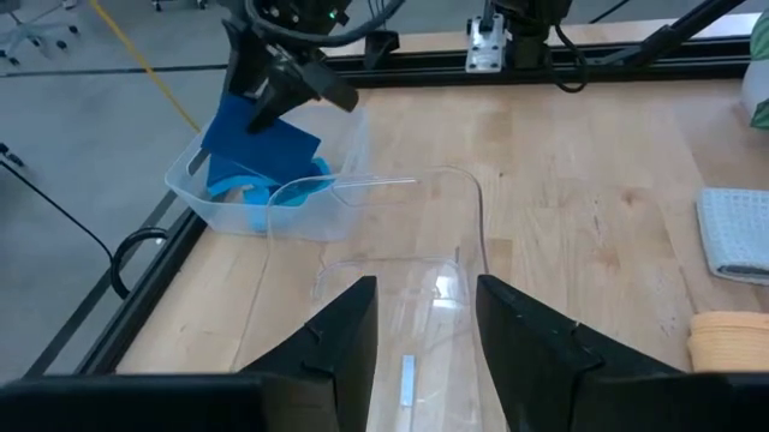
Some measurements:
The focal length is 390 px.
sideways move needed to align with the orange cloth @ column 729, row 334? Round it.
right: 23 centimeters
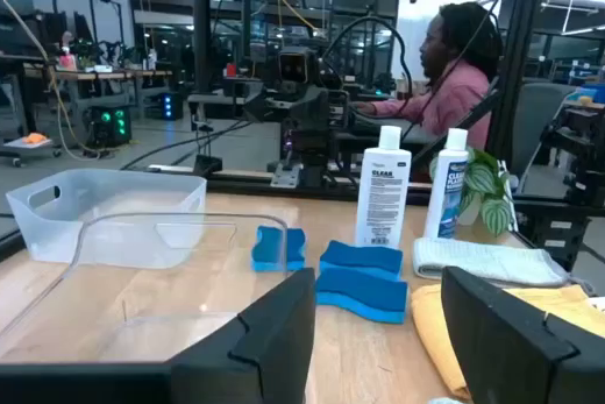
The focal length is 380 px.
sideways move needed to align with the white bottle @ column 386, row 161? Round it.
right: 5 centimeters
